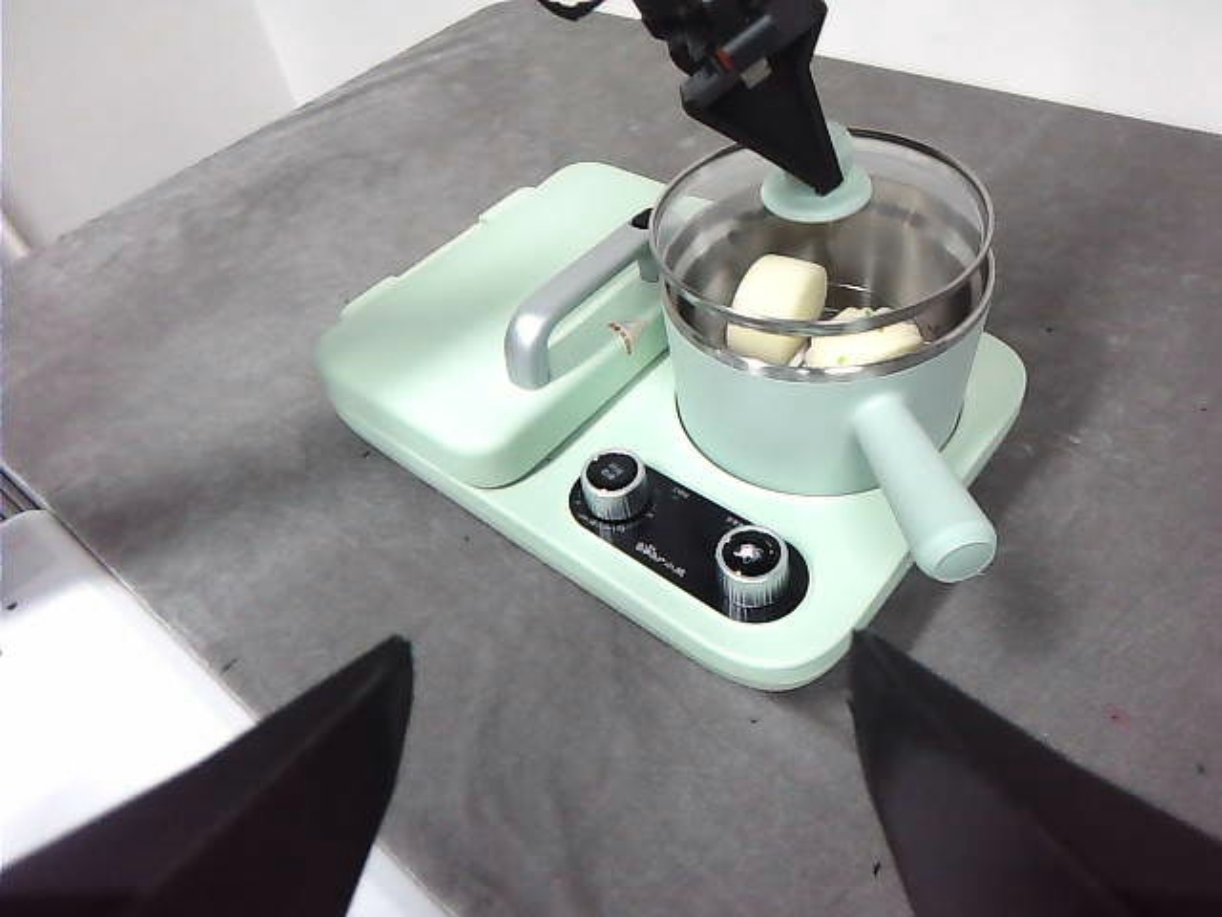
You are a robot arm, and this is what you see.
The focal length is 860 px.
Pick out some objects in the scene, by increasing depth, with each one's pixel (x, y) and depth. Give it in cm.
- mint green pot: [919, 247]; 42.1 cm
- mint green electric cooker: [560, 367]; 46.5 cm

